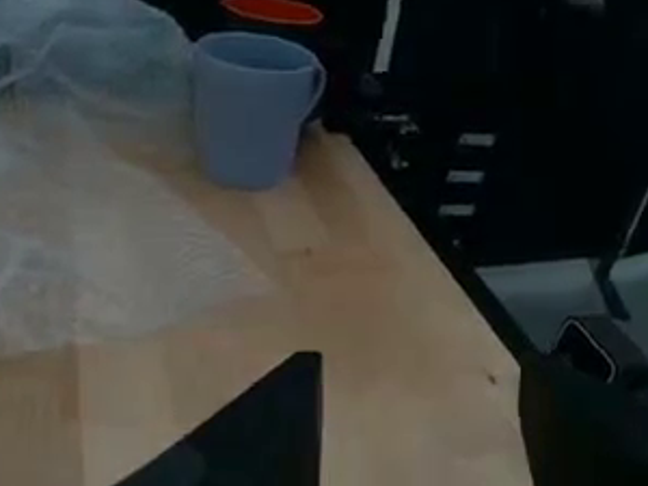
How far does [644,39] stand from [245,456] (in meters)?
1.78

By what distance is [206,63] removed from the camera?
0.50m

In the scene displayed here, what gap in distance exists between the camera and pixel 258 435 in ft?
0.24

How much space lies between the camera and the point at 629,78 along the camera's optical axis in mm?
1652

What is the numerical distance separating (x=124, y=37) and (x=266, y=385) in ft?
1.70

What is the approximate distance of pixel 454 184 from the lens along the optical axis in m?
0.80

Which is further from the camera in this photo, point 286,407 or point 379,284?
point 379,284

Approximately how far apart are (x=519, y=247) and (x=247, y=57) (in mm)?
1433

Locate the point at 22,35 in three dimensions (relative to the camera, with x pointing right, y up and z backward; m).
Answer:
(-0.222, 0.153, -0.529)

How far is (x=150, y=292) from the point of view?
1.360ft

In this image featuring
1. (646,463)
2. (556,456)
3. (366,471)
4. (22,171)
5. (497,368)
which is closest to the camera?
(646,463)

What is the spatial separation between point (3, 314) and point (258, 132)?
0.726 feet

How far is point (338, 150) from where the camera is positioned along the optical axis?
63.9 cm

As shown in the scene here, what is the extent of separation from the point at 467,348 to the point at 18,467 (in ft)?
0.82

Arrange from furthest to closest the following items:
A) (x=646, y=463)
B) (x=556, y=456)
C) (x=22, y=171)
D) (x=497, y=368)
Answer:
(x=22, y=171) > (x=497, y=368) > (x=556, y=456) > (x=646, y=463)

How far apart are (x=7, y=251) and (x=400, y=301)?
0.796 feet

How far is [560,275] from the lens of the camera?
192.4 cm

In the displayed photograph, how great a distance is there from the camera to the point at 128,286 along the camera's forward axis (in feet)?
1.37

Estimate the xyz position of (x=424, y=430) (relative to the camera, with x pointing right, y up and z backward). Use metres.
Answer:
(0.052, -0.097, -0.356)

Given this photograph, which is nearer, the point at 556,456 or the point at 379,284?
the point at 556,456

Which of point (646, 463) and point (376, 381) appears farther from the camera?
point (376, 381)

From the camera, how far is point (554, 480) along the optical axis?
0.09 m

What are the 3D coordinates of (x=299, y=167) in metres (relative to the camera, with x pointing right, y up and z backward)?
(-0.020, 0.063, -0.594)
